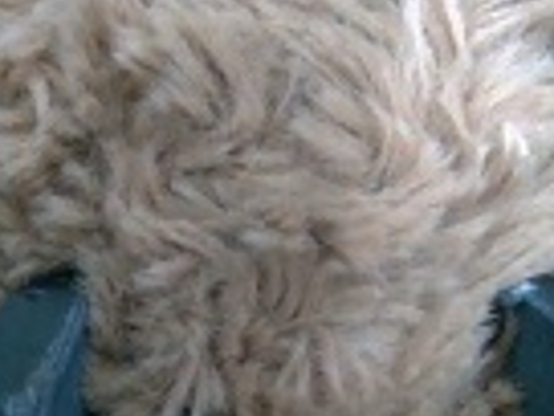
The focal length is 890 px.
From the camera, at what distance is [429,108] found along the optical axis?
0.281ft

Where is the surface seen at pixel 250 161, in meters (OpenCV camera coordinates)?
(-0.003, -0.004, 0.084)

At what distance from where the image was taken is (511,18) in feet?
0.289

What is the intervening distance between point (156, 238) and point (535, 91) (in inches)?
1.55

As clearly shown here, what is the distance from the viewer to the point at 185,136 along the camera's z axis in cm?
8.4

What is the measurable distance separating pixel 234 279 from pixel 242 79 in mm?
19

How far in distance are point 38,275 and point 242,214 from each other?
22 mm

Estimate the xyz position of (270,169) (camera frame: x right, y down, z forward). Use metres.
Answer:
(-0.001, -0.004, 0.084)

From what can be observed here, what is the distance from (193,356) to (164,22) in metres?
0.032

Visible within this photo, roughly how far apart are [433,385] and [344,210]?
0.020 meters

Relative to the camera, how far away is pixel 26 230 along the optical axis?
8.6 cm

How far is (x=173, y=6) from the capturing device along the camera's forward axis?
0.083 m

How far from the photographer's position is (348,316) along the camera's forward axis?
0.280 feet

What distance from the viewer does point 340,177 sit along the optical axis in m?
0.084

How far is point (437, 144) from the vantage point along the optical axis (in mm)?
86

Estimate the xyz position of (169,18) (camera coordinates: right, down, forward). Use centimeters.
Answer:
(-1.0, -1.7, 8.3)

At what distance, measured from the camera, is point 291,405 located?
0.085 m
